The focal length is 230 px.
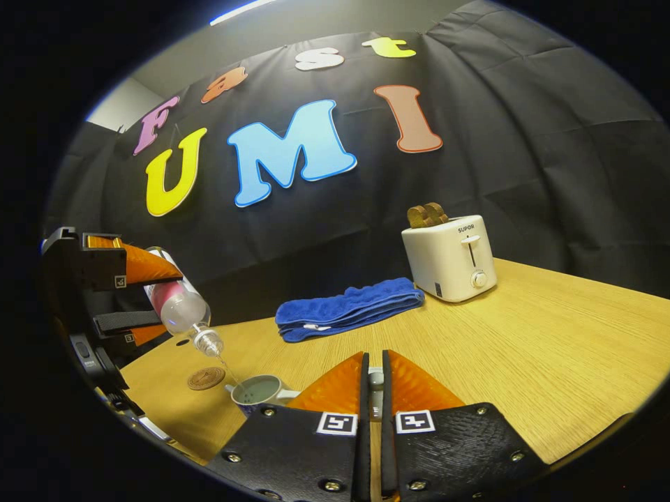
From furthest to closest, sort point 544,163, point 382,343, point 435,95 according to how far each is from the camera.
point 435,95, point 544,163, point 382,343

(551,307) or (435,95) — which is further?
(435,95)

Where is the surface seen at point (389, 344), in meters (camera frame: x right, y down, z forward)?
(0.079, 0.161, 0.304)

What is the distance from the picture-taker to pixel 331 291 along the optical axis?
2.079ft

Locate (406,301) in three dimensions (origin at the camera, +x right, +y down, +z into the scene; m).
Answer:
(0.141, 0.115, 0.419)

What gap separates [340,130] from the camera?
60.1cm

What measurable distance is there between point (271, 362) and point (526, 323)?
1.349 ft

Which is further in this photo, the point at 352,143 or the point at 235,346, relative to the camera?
the point at 352,143

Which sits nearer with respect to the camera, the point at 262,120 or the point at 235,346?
the point at 235,346

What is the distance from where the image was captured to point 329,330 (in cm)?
41.6

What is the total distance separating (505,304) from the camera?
275 millimetres

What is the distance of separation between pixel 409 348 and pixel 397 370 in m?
0.188

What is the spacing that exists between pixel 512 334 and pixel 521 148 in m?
0.661

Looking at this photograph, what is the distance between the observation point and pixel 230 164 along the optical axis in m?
0.630

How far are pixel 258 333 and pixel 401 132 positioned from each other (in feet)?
2.568

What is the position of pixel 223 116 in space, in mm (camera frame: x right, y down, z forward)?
(-462, -584, 632)

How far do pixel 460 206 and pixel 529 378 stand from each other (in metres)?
0.604

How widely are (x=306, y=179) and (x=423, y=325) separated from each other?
0.523 meters

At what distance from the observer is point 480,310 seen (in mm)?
295

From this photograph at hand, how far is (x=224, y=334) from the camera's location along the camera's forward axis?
0.572 metres

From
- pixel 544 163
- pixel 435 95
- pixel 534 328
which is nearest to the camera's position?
pixel 534 328

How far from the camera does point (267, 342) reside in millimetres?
443

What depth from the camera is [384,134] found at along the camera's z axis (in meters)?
0.595
